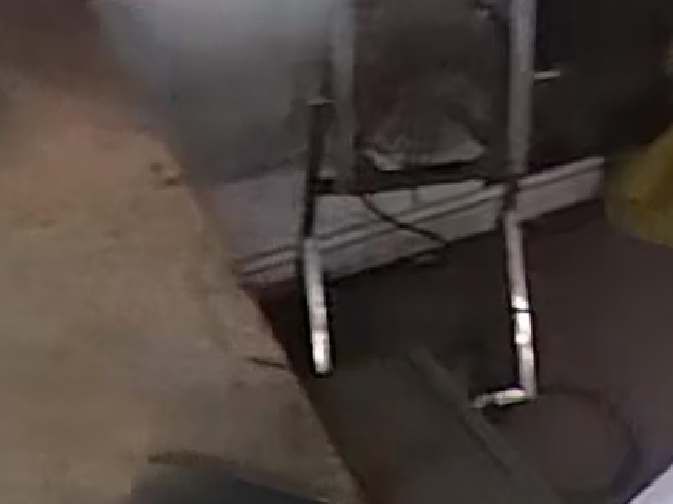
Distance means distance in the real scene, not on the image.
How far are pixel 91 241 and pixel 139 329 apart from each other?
110 millimetres

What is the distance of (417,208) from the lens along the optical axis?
2.17 meters

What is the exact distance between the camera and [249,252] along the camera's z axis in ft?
6.94

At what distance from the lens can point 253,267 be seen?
2130 mm

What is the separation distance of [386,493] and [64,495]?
0.960 feet

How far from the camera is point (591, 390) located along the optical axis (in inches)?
78.02

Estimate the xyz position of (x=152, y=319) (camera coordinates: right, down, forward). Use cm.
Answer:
(-15.3, 5.7, 101.5)

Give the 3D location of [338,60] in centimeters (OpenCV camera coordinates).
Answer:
(0.3, -26.2, 172.5)

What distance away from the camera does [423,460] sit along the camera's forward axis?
1054 mm

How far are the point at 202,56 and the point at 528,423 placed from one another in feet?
2.47

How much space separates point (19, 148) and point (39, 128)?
40 millimetres

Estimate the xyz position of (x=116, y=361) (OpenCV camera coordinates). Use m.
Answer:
(-0.174, 0.087, 0.961)

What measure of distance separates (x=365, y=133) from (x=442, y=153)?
0.564ft

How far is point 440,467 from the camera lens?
1.05 meters

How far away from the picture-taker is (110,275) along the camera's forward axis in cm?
104.1

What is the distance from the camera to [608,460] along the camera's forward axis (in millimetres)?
1855

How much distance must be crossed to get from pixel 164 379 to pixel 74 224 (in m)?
0.20

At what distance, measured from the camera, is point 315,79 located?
1.72 m
